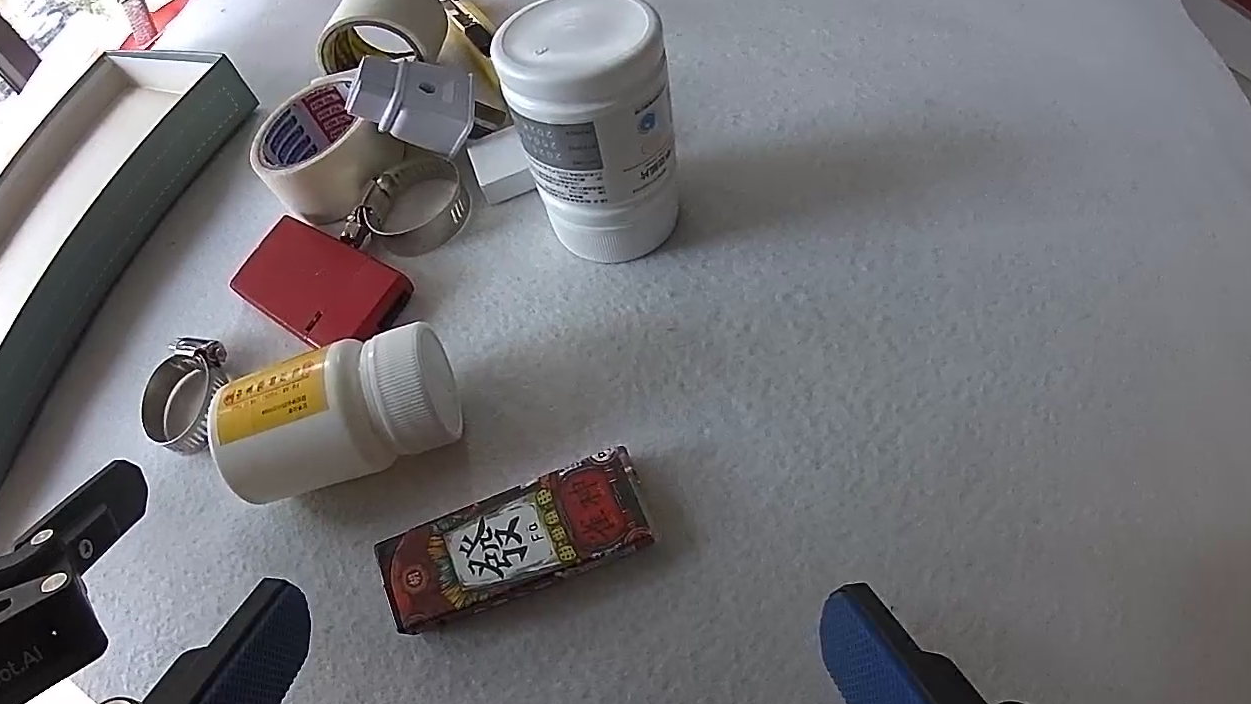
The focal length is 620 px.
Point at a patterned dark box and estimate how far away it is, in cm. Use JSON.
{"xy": [521, 540], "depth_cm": 13.9}
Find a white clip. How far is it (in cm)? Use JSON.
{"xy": [416, 105], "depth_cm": 17.6}
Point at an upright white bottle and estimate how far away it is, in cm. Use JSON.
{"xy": [591, 125], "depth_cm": 12.4}
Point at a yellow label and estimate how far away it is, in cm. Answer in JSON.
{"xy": [275, 398], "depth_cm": 13.9}
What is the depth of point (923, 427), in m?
0.14
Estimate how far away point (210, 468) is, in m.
0.18
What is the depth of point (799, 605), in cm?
13.0
